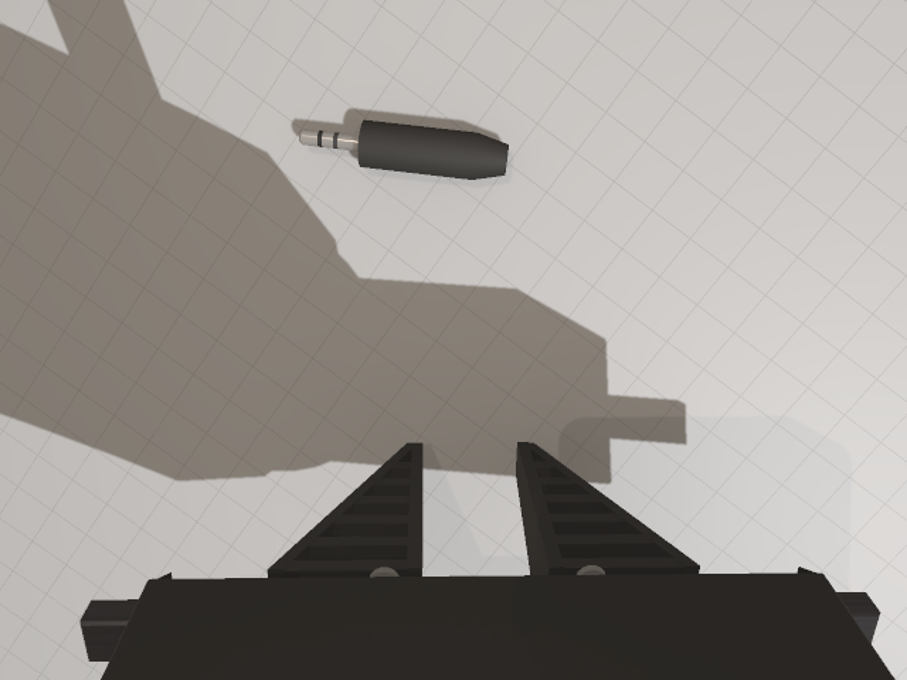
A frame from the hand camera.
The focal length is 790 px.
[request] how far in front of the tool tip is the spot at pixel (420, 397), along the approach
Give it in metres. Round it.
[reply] 0.01 m
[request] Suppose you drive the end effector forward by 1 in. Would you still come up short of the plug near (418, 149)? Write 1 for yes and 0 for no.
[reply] 0
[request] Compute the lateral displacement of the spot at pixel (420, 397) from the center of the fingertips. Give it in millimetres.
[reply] Left 12 mm
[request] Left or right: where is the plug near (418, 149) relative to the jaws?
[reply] Left
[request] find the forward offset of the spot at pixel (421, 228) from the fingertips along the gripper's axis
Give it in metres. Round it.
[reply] 0.02 m
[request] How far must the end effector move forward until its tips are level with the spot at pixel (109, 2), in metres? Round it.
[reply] 0.04 m
